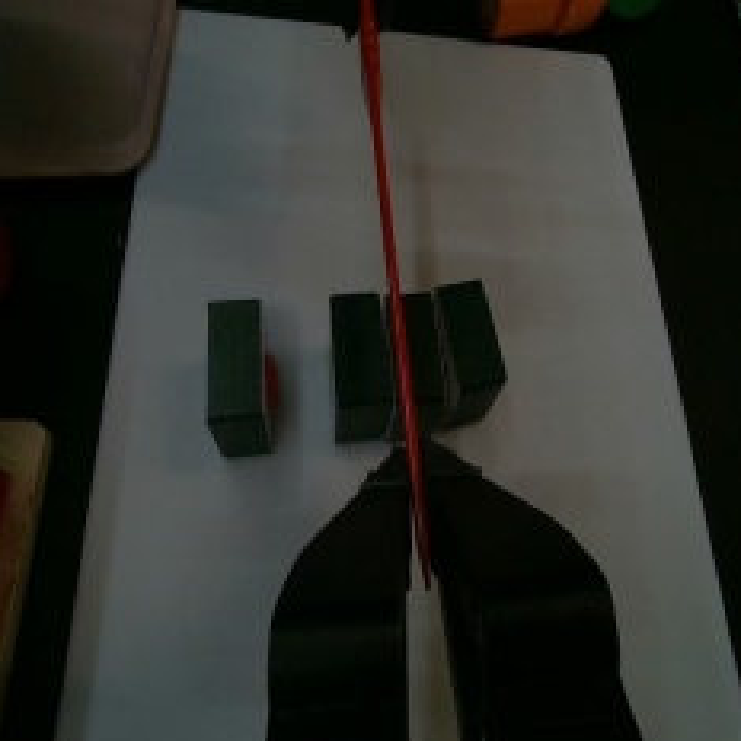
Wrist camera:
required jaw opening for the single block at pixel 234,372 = 2 centimetres
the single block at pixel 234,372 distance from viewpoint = 17 centimetres
